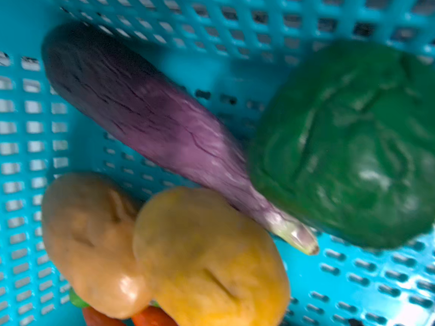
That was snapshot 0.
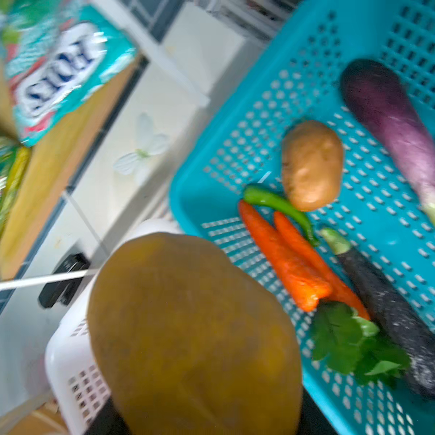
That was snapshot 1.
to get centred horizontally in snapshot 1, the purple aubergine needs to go left.
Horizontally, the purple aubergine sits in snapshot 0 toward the left.
